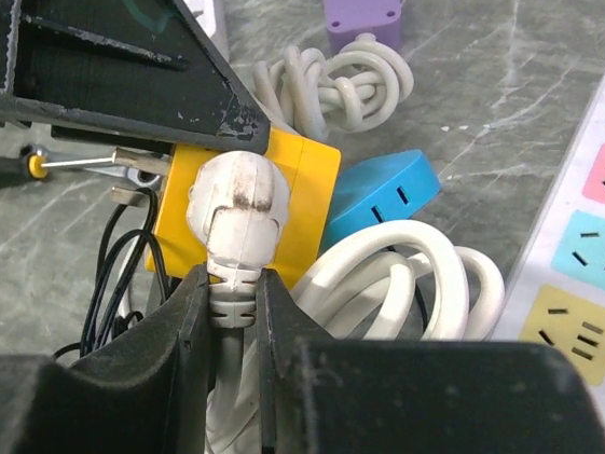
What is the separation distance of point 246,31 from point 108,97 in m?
0.271

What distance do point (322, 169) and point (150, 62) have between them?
2.74 inches

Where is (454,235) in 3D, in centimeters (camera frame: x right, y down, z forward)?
(8.5, 0.5, 27.5)

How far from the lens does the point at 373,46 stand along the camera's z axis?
0.259 m

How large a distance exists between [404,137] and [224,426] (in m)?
0.227

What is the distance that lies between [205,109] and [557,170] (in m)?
0.221

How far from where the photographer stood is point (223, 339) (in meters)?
0.128

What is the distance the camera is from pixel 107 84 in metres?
0.131

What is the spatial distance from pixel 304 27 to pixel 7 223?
0.276 m

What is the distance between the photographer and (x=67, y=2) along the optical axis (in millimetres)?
124

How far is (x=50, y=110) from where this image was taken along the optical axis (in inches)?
4.66

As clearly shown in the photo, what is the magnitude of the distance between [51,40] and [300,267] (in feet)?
0.348

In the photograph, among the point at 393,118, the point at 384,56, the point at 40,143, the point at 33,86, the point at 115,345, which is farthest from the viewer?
the point at 40,143

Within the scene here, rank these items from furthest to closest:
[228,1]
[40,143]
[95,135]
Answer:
[228,1] > [40,143] > [95,135]

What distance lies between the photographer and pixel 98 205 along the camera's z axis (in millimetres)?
328

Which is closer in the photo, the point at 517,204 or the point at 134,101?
the point at 134,101

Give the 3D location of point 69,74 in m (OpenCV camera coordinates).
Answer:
(-0.066, -0.043, 0.126)

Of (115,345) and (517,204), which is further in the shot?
(517,204)

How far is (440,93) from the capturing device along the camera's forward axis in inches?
12.45

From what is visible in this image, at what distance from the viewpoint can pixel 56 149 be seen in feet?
1.179

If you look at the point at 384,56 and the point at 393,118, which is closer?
the point at 384,56

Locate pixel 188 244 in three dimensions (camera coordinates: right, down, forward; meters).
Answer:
(-0.039, 0.006, 0.157)

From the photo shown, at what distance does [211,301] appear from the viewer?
12.5 cm
